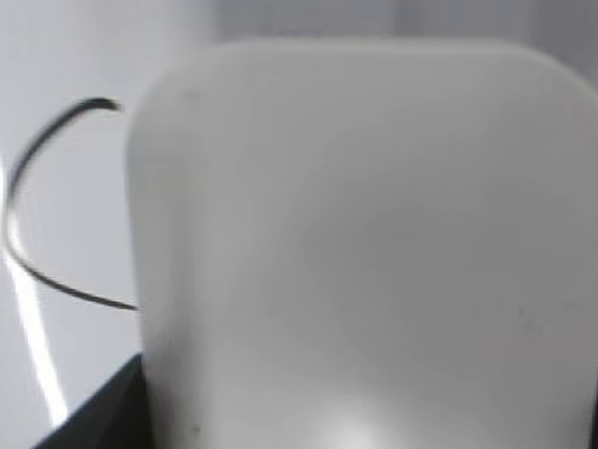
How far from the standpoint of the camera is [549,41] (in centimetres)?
15.8

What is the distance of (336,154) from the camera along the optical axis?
0.319ft

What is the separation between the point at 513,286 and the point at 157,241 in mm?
48

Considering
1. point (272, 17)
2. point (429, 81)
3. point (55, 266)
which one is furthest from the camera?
point (55, 266)

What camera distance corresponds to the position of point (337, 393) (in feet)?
0.350

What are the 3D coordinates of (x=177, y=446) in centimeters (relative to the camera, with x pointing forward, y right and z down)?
(11.1, -1.7, 3.2)

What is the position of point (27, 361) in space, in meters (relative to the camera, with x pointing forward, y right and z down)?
(0.223, -0.076, 0.038)

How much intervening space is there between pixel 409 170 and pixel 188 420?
1.89 inches

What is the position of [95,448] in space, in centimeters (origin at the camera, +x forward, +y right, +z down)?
(9.1, -2.3, 2.6)

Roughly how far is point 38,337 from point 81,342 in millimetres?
12

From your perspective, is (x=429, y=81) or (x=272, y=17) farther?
(x=272, y=17)

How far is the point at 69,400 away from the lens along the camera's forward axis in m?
0.226

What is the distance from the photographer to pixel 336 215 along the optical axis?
100 millimetres

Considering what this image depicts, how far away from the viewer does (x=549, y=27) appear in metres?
0.157

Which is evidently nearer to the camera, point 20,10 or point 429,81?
point 429,81

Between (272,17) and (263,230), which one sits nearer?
(263,230)

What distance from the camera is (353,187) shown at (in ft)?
0.322

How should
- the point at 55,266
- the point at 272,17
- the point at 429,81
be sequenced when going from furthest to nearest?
the point at 55,266 → the point at 272,17 → the point at 429,81

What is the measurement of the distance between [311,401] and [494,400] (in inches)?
1.01

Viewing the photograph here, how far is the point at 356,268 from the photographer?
10.2 cm

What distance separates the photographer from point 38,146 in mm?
194

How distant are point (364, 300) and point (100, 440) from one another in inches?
1.46

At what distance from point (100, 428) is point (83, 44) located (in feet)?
0.362
